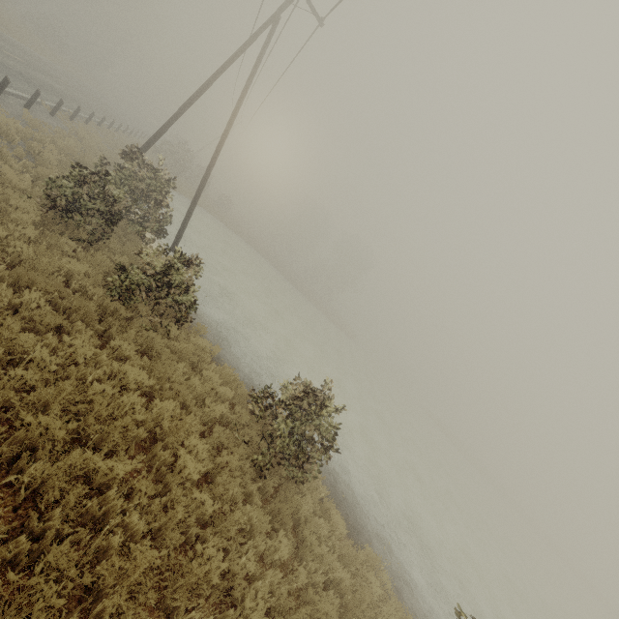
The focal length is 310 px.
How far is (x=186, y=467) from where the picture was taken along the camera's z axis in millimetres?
5633

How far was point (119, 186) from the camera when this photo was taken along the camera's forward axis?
10.6 meters

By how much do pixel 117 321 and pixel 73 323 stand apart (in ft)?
2.66

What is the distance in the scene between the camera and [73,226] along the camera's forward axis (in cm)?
877

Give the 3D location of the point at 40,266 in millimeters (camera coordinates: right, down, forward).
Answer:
(-5640, -901, 6480)

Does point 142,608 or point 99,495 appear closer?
point 142,608

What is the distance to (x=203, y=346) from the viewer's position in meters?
9.33

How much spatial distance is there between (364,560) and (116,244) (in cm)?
1142

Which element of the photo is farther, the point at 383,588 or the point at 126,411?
the point at 383,588

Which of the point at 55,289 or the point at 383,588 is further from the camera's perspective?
the point at 383,588

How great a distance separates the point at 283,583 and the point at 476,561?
1665 cm

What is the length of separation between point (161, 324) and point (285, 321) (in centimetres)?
1672

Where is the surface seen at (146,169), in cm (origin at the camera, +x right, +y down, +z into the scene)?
(-625, -536, 1188)

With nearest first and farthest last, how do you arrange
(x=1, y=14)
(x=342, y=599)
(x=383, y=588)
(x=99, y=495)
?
(x=99, y=495) < (x=342, y=599) < (x=383, y=588) < (x=1, y=14)

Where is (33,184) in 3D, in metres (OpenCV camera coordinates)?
(-8.57, -3.89, 9.61)

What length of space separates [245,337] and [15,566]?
11.3 meters

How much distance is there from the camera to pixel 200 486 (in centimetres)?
569

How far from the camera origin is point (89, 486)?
14.7 feet

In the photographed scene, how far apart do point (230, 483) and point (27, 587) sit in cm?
353

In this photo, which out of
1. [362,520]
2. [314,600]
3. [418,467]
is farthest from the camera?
[418,467]
